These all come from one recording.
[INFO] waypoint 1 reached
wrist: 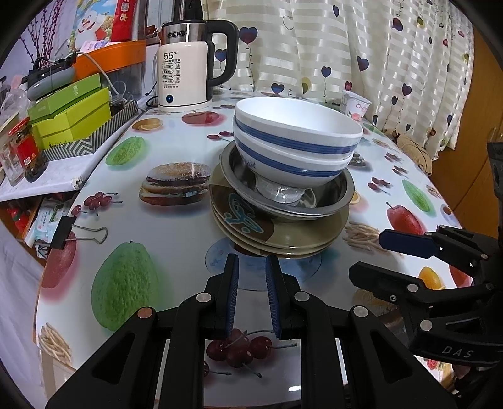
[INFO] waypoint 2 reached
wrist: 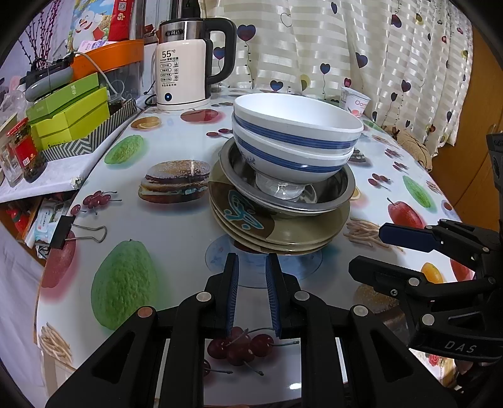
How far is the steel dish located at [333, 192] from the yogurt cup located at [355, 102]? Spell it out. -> Twenty-one inches.
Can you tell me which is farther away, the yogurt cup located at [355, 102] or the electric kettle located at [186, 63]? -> The yogurt cup.
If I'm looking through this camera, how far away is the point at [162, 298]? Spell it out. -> Five inches.
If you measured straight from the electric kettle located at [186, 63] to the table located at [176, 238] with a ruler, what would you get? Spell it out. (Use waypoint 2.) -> Fifteen inches.
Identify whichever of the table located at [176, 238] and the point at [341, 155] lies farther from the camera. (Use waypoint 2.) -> The table located at [176, 238].
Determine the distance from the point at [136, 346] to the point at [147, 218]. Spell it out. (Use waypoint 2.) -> Six inches.
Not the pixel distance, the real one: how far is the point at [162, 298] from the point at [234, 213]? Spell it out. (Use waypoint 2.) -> Four inches.
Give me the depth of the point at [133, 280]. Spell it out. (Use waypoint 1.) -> Six inches.
